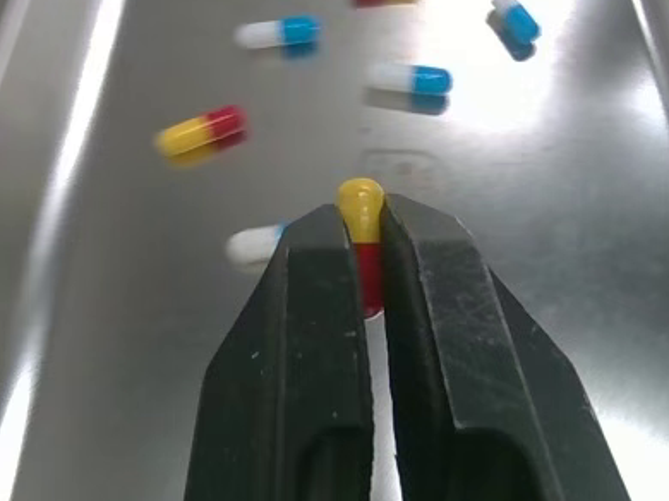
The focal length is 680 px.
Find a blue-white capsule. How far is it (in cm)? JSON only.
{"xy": [292, 30], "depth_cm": 19.2}
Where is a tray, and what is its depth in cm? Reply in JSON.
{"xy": [647, 175], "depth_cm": 16.4}
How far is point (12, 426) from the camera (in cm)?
14.2
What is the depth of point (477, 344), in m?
0.066
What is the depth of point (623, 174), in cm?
16.5
